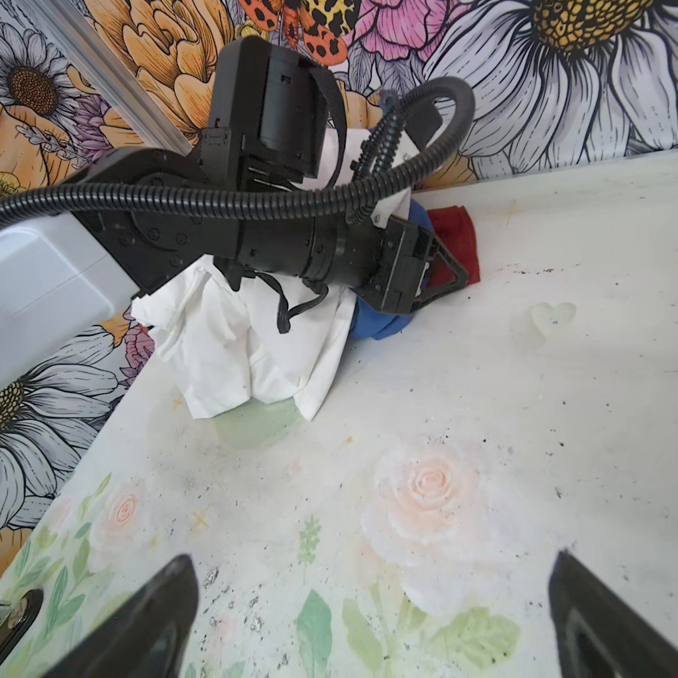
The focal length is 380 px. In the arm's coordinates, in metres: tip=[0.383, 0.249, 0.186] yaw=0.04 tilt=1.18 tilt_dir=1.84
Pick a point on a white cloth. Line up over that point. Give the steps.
White cloth: at (233, 361)
Spot straight below the gripper: (517, 624)
Offset right in the image ≈ -0.226 m
Offset up in the image ≈ 0.222 m
Image right, in the arm's axes = (cos(yaw), sin(yaw)) = (cos(0.04), sin(0.04)) = (0.999, 0.040)
Image up, in the arm's axes = (-sin(yaw), cos(yaw)) = (-0.040, 0.999)
Move = offset right * image right + offset up * image up = -0.226 * (0.999, 0.040) + 0.222 * (-0.040, 0.999) = (-0.235, 0.213) m
Goal = tip + move = (0.383, 0.249) + (-0.235, 0.213) = (0.148, 0.462) m
Distance to move = sqrt((-0.235)^2 + 0.213^2) = 0.317 m
Lined up already (within 0.02 m)? 0.317 >= 0.02, so no
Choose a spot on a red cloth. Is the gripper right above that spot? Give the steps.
Red cloth: at (452, 222)
Spot straight below the gripper: (517, 624)
Offset right in the image ≈ 0.014 m (as if seen from straight overhead; perspective puts the point's pixel left of the landing spot)
Offset up in the image ≈ 0.348 m
Image right, in the arm's axes = (cos(yaw), sin(yaw)) = (cos(0.04), sin(0.04)) = (0.999, 0.040)
Image up, in the arm's axes = (-sin(yaw), cos(yaw)) = (-0.040, 0.999)
Move = offset right * image right + offset up * image up = 0.014 * (0.999, 0.040) + 0.348 * (-0.040, 0.999) = (0.000, 0.348) m
Goal = tip + move = (0.383, 0.249) + (0.000, 0.348) = (0.383, 0.597) m
Distance to move = sqrt(0.000^2 + 0.348^2) = 0.348 m
Lined up (within 0.02 m)? 0.348 >= 0.02, so no
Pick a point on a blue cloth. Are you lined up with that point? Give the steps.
Blue cloth: at (369, 326)
Spot straight below the gripper: (517, 624)
Offset right in the image ≈ -0.086 m
Offset up in the image ≈ 0.238 m
Image right, in the arm's axes = (cos(yaw), sin(yaw)) = (cos(0.04), sin(0.04)) = (0.999, 0.040)
Image up, in the arm's axes = (-sin(yaw), cos(yaw)) = (-0.040, 0.999)
Move = offset right * image right + offset up * image up = -0.086 * (0.999, 0.040) + 0.238 * (-0.040, 0.999) = (-0.095, 0.234) m
Goal = tip + move = (0.383, 0.249) + (-0.095, 0.234) = (0.288, 0.483) m
Distance to move = sqrt((-0.095)^2 + 0.234^2) = 0.253 m
Lined up (within 0.02 m)? 0.253 >= 0.02, so no
